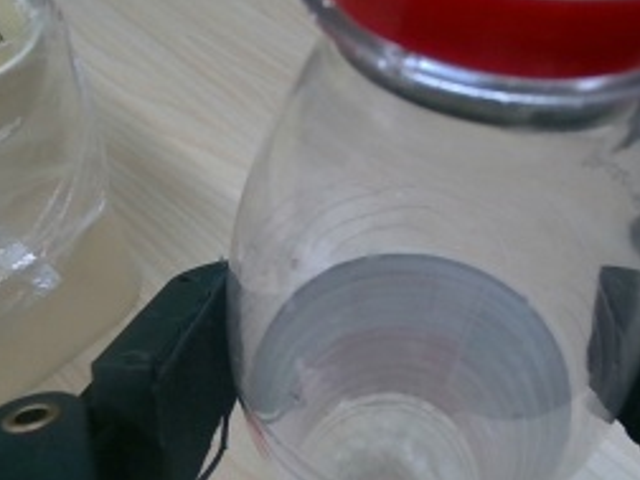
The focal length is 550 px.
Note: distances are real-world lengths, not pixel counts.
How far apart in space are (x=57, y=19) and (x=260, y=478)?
0.607 feet

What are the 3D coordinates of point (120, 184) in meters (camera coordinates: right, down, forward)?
(-0.115, -0.032, 0.334)

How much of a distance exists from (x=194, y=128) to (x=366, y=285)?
0.316 metres

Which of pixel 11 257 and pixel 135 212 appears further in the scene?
pixel 135 212

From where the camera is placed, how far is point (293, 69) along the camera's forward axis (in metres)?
0.398

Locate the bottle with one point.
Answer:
[450, 247]

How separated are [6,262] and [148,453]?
0.145 metres

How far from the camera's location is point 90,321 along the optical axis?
259 millimetres

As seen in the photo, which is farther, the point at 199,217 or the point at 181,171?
the point at 181,171

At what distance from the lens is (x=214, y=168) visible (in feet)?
1.116

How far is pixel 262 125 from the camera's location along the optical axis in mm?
363

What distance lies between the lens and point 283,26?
1.413ft

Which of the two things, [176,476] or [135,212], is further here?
[135,212]

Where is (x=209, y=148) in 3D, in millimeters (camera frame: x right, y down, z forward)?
(-67, -56, 350)

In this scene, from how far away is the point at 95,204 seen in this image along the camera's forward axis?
209 millimetres

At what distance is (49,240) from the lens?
195 mm

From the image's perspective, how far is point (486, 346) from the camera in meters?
0.067

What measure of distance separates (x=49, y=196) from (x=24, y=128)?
26 mm
